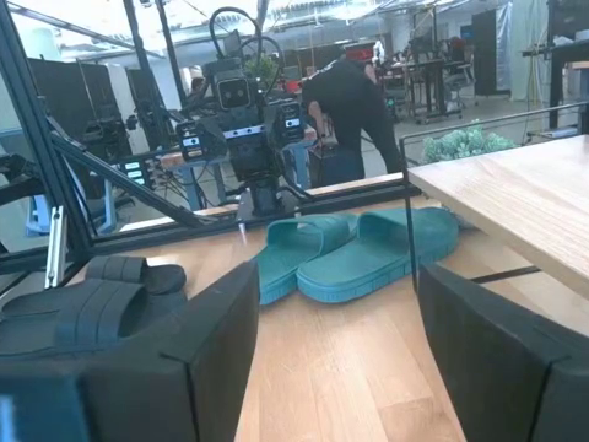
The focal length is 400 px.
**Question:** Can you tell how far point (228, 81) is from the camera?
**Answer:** Estimated at 0.573 meters.

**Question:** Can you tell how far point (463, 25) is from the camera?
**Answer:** Estimated at 3.469 meters.

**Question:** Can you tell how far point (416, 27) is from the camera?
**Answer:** Estimated at 3.567 meters.

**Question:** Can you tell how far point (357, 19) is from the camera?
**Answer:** Estimated at 3.579 meters.

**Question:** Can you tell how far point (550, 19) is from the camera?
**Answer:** Estimated at 2.326 meters.

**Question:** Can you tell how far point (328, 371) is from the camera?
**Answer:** Estimated at 0.365 meters.

